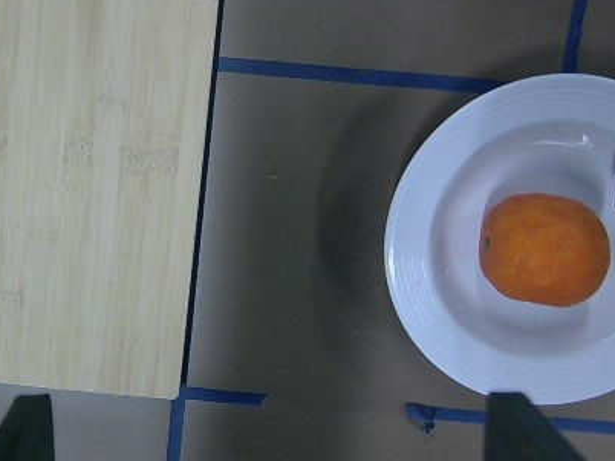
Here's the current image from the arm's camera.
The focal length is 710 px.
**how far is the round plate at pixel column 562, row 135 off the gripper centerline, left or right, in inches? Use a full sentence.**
Measured left/right from the fingertips, the round plate at pixel column 562, row 135 sits 8.8in to the right.

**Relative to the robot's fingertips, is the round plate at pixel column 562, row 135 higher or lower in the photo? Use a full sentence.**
In the photo, the round plate at pixel column 562, row 135 appears higher than the robot's fingertips.

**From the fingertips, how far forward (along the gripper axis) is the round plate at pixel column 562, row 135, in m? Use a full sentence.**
Along the tool axis, the round plate at pixel column 562, row 135 sits beyond the tool tip by 0.313m.

